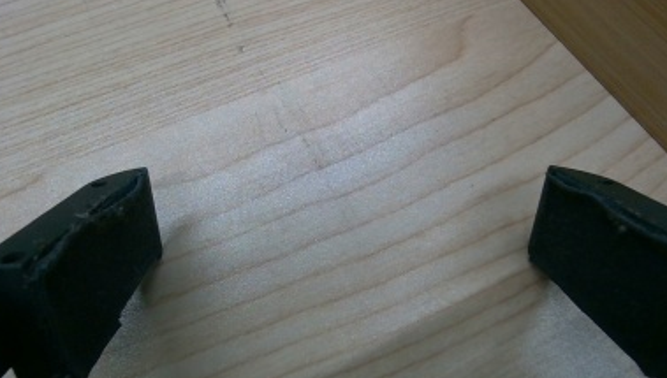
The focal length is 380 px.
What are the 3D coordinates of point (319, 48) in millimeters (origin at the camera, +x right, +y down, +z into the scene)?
(-4, -43, 118)

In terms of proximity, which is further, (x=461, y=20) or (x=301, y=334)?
(x=461, y=20)

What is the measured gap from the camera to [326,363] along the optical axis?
83mm

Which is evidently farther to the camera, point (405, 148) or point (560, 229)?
point (405, 148)

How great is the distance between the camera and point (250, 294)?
88mm

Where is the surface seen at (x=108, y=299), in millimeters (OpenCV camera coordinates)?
(-41, 20, 68)

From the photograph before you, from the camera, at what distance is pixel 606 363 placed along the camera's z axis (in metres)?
0.09

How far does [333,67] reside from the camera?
11.5cm

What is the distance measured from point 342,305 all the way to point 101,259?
51mm

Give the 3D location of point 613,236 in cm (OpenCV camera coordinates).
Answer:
(4.8, 0.8, 6.7)

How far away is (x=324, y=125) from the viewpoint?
0.11 m

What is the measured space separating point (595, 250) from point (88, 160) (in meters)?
0.12

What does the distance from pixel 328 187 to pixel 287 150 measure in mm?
15

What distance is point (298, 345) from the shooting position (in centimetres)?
8.4

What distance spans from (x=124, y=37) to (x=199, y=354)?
97mm

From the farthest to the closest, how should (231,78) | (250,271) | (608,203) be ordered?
(231,78), (250,271), (608,203)

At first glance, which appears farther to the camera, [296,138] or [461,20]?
[461,20]

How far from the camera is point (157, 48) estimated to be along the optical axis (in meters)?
0.12

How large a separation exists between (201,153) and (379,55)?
6.1 centimetres

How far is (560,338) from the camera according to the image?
0.288 feet

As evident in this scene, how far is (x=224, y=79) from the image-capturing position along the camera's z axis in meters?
0.11

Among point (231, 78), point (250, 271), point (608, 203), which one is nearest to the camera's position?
point (608, 203)
